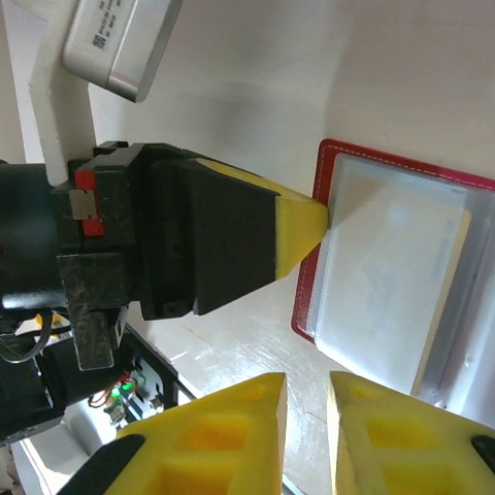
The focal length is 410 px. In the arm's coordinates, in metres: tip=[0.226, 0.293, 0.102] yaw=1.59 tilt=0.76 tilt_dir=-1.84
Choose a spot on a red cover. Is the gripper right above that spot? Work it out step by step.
Red cover: pixel (330, 149)
Spot straight below the gripper: (449, 297)
Offset right in the image ≈ -0.065 m
Offset up in the image ≈ 0.051 m
Image right, in the arm's axes = (cos(yaw), sin(yaw)) = (cos(1.59), sin(1.59)) = (-0.019, 1.000)
Image up, in the arm's axes = (-sin(yaw), cos(yaw)) = (-1.000, -0.019)
Move = offset right × image right + offset up × image up = -0.065 × (-0.019, 1.000) + 0.051 × (-1.000, -0.019) = (-0.050, -0.066) m
New position = tip + move = (0.226, 0.293) + (-0.050, -0.066) = (0.176, 0.227) m
Distance to move = √((-0.050)² + (-0.066)²) = 0.083 m
Lined up (within 0.02 m)? 0.083 ≥ 0.02, so no
